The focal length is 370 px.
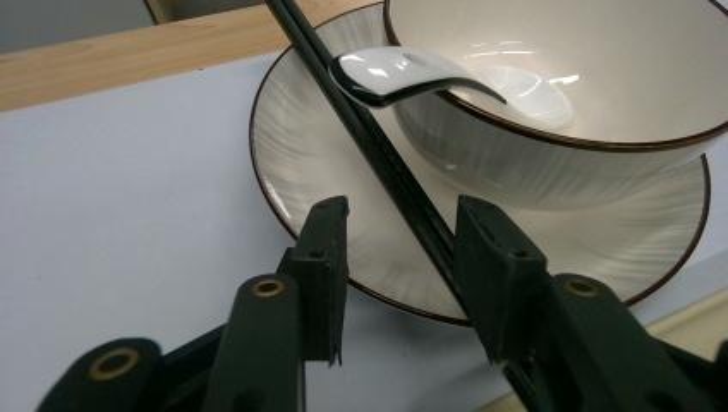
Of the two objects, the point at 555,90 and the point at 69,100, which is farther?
the point at 69,100

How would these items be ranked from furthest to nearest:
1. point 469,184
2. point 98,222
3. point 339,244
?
point 98,222 > point 469,184 > point 339,244

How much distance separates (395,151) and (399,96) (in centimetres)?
4.9

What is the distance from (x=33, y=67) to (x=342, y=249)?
288mm

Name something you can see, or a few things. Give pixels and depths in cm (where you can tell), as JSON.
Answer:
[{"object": "plate", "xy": [318, 162], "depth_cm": 16.6}, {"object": "chopsticks", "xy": [378, 155], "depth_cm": 12.5}, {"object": "white ceramic spoon", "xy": [404, 72], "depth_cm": 8.3}, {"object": "white bowl", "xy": [548, 129]}]

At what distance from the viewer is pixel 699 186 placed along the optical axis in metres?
0.135

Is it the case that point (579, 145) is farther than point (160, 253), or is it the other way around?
point (160, 253)

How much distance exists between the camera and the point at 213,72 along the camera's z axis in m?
0.215

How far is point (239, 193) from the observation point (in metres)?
0.169

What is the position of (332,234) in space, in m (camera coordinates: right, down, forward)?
(-0.007, 0.006, 0.081)

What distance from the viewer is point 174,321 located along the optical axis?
0.449 feet

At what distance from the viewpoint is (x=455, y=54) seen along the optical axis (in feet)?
0.517

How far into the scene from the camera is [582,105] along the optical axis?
158 millimetres

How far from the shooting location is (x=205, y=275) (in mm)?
147

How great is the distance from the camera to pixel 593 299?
0.064 m

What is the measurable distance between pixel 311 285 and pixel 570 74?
0.151 metres

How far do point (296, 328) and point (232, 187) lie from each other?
12.5 centimetres

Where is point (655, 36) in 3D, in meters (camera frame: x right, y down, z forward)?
(0.109, -0.064, 0.139)
